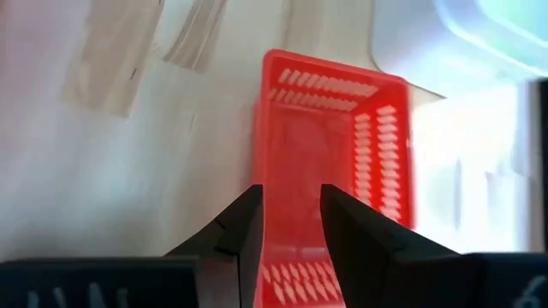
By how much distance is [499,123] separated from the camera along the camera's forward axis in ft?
1.01

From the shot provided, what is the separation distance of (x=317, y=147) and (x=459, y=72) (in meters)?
0.13

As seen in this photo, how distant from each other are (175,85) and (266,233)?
0.12m

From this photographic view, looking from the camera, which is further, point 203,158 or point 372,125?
point 372,125

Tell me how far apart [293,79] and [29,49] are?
0.16 metres

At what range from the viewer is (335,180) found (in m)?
0.22

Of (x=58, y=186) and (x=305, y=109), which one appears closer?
(x=58, y=186)

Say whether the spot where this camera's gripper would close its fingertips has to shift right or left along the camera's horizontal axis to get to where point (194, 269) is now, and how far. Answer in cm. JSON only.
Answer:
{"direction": "left", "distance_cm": 2.0}

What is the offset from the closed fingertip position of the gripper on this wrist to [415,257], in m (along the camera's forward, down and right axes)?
(-0.053, 0.002, 0.018)

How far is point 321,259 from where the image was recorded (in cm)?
21.1

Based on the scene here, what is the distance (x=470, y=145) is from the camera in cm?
28.6

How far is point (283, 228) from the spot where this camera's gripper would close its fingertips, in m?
0.10

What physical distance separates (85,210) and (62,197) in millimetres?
15

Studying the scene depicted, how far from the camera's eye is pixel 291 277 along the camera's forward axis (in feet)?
0.65

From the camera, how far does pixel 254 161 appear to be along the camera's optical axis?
0.20m

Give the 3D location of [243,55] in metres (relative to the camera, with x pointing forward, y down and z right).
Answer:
(0.212, -0.074, -0.021)

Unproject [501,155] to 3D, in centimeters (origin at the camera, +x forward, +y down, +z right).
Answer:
(30.1, 0.2, 24.8)

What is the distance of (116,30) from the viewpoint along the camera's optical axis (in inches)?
7.20

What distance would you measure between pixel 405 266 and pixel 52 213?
0.18 metres

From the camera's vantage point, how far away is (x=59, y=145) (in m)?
0.16

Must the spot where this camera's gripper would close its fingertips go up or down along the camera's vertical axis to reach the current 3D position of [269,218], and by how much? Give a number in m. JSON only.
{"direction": "down", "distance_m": 0.028}

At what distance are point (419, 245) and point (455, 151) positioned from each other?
0.869 feet

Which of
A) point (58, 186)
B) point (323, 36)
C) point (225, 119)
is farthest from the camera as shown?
point (323, 36)

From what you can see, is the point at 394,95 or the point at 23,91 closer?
the point at 23,91

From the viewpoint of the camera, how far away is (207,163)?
0.19m

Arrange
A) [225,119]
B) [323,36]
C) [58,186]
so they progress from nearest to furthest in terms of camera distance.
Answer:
[58,186], [225,119], [323,36]

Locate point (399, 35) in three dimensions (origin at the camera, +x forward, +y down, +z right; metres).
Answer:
(0.214, -0.091, 0.098)
